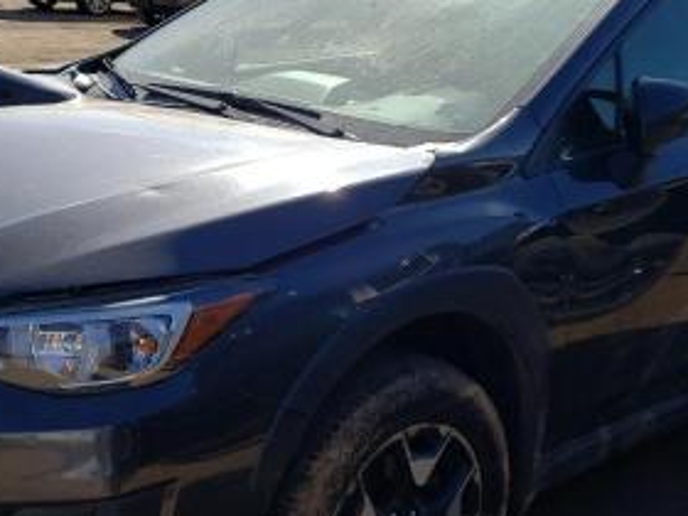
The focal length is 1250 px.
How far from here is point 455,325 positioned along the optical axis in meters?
2.86

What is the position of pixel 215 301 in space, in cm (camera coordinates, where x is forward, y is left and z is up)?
(234, 24, -8)

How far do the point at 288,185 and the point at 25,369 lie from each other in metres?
0.69

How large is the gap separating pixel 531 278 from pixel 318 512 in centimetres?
81

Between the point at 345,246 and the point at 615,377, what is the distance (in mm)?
1106

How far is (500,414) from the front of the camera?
9.98 feet

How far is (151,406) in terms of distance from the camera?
2251 mm

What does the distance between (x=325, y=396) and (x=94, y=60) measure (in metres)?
1.99

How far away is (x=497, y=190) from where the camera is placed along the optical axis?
293 cm

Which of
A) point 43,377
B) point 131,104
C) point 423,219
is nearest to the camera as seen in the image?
point 43,377

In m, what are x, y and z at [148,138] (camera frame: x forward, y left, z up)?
(2.94, 0.46, 0.28)

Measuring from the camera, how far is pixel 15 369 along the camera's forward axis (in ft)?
7.41

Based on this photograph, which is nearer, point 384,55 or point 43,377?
point 43,377

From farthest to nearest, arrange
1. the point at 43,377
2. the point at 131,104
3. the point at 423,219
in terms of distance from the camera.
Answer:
1. the point at 131,104
2. the point at 423,219
3. the point at 43,377

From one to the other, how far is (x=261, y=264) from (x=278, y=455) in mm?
375

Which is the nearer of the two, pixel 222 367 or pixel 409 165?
pixel 222 367

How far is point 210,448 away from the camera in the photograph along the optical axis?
2.32 m

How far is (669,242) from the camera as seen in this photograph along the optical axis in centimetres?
337

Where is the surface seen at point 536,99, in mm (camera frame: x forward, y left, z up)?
(3102, -478, 393)

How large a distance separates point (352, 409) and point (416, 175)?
55 cm

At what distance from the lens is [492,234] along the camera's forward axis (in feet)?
9.39

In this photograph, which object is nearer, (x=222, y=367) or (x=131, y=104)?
(x=222, y=367)

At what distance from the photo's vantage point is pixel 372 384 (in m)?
2.63
